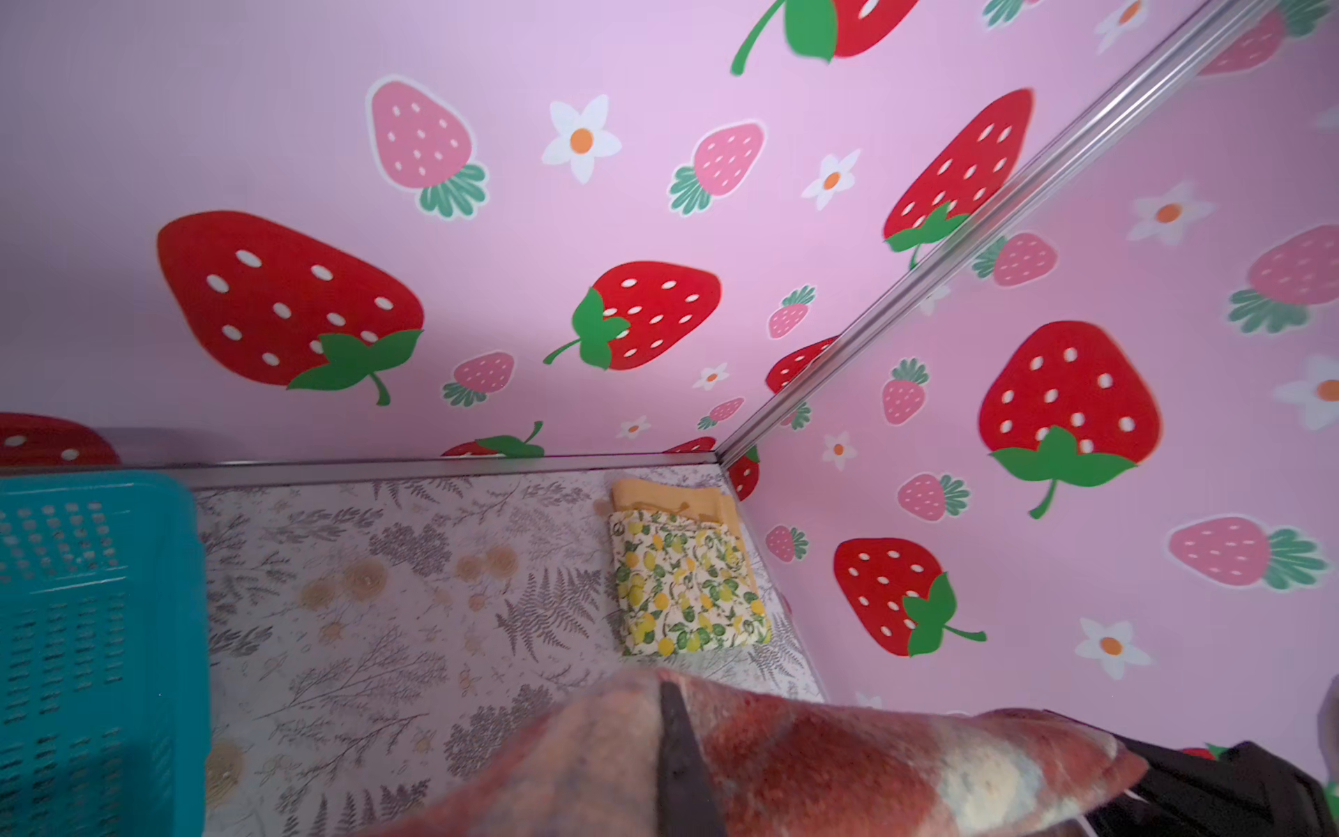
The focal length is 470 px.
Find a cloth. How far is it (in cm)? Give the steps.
Pixel: (690, 602)
Endpoints: (682, 515), (699, 650)
Size in the image = sqrt((699 - 682)^2 + (650 - 515)^2) = 136 px
Actual size ≈ 18.7 cm
Distance = focal length * actual size / size in the image = 470 * 18.7 / 136 = 64.6 cm
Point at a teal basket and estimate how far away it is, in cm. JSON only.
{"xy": [104, 635], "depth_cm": 37.1}
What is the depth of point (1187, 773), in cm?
22.4
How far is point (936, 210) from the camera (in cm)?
59.1
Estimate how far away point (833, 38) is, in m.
0.368
